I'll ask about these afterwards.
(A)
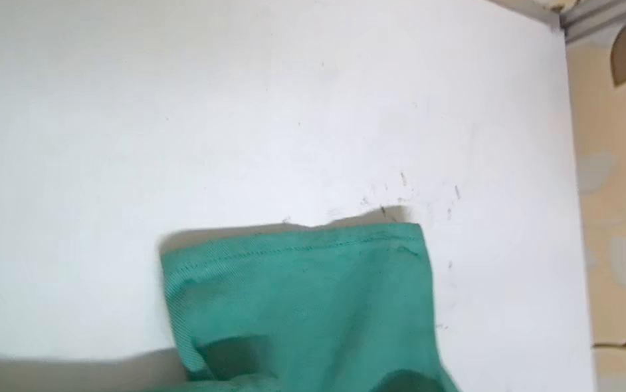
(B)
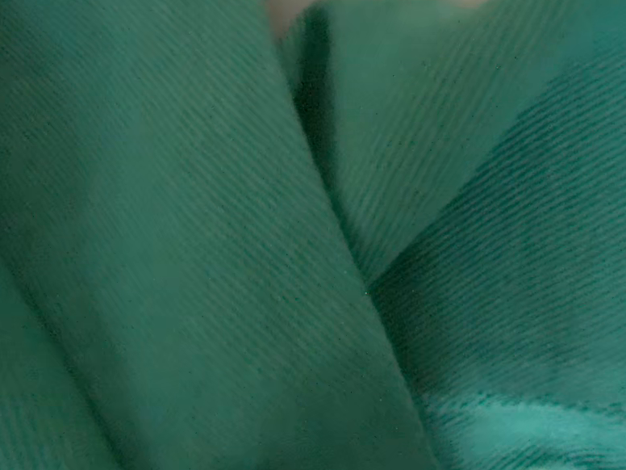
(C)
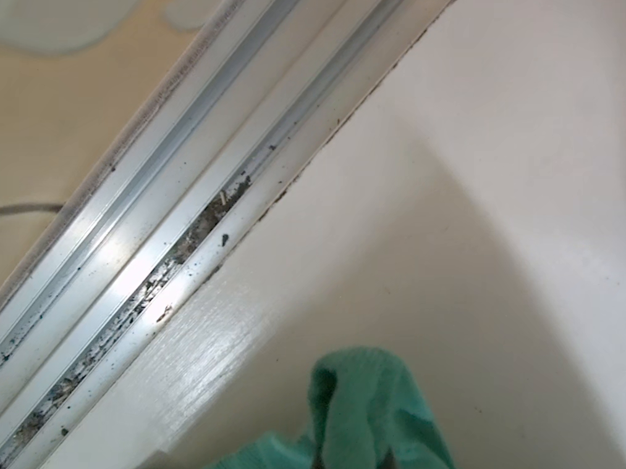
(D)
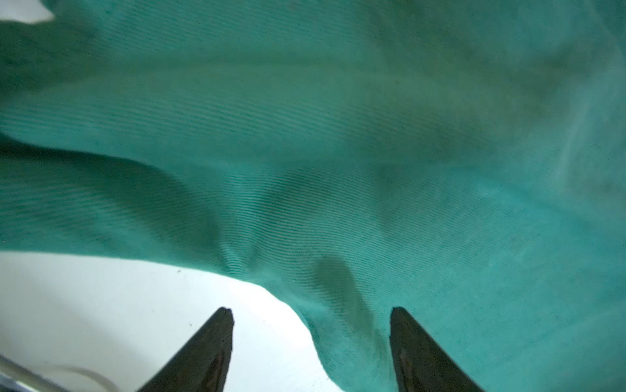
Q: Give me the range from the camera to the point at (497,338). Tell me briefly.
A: It's 15.7cm away.
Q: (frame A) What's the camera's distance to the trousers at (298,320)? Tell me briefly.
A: Somewhere near 30.5cm.
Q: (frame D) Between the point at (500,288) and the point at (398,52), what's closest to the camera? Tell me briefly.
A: The point at (398,52).
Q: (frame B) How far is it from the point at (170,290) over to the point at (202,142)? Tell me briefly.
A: My estimate is 2.5cm.
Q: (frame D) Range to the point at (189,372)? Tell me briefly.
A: It's 6.2cm away.
